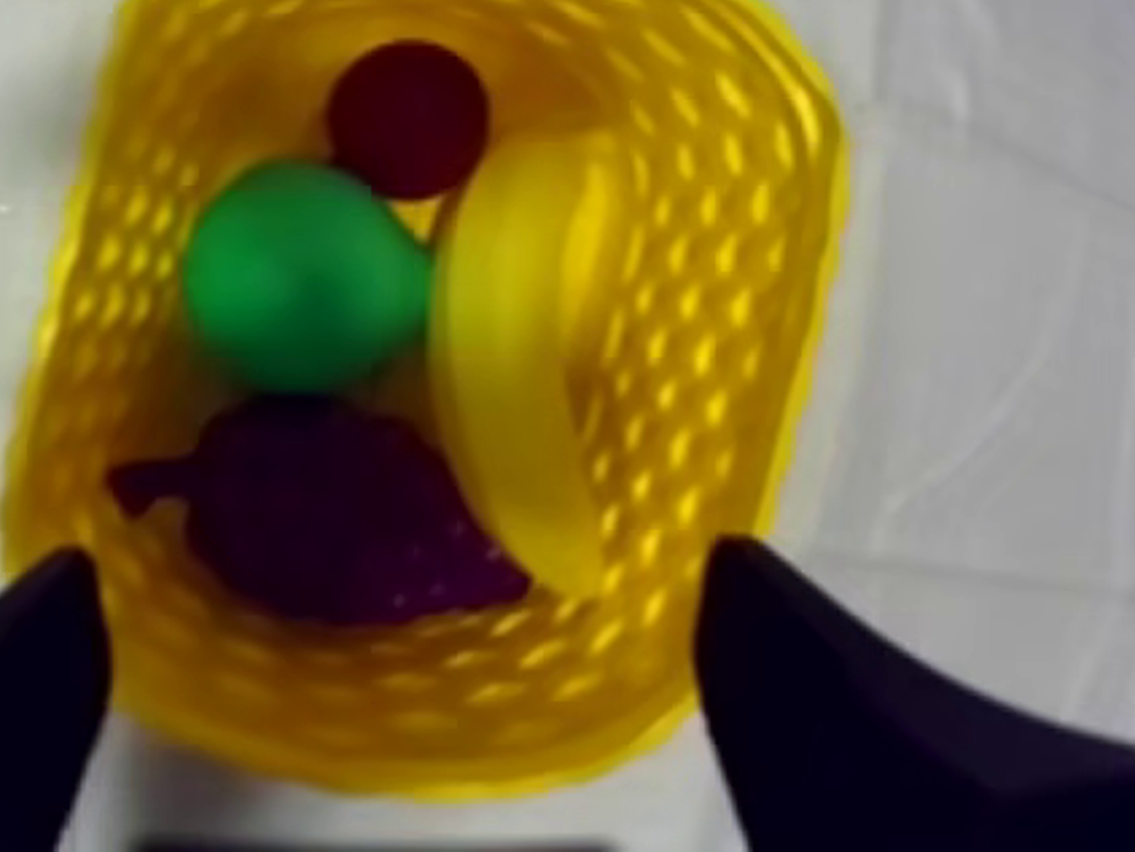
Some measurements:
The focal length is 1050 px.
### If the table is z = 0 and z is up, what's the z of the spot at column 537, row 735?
84 millimeters

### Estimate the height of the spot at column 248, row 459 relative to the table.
37 millimeters

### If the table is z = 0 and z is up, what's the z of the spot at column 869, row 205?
0 millimeters

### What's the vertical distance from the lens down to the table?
321 millimeters

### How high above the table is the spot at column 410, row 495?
40 millimeters

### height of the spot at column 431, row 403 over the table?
37 millimeters

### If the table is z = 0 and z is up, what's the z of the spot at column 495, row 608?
34 millimeters

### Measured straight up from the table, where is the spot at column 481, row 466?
53 millimeters

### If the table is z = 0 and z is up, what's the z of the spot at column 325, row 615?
42 millimeters

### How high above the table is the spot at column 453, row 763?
94 millimeters

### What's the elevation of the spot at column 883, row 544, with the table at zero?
0 millimeters

